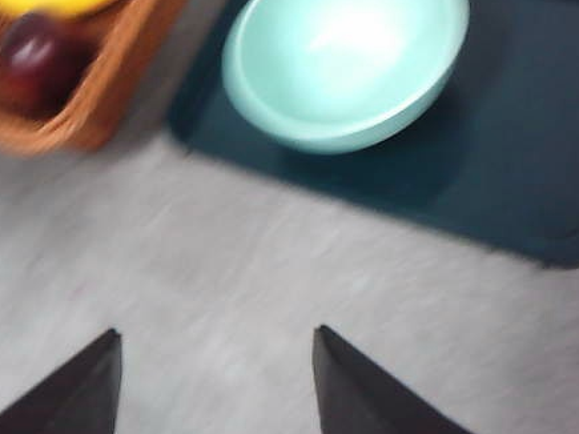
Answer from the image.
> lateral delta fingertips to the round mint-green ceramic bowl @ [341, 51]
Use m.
0.08 right
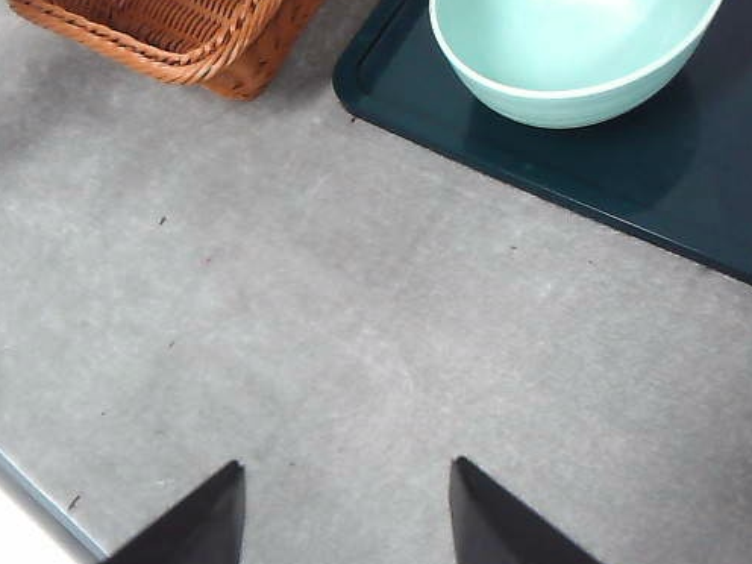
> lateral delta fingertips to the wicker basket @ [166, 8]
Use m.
0.11 left
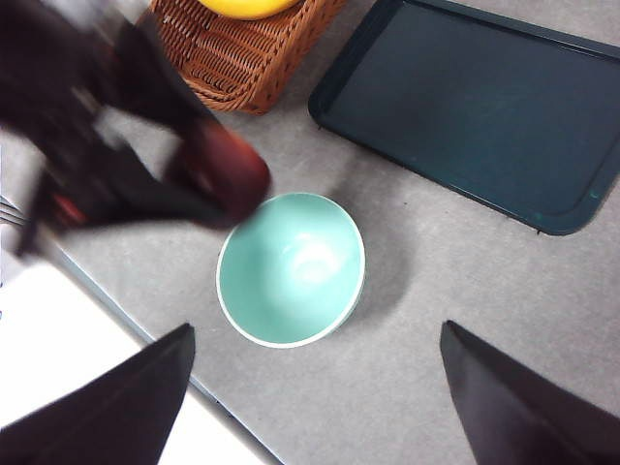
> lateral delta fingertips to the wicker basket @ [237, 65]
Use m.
0.09 left
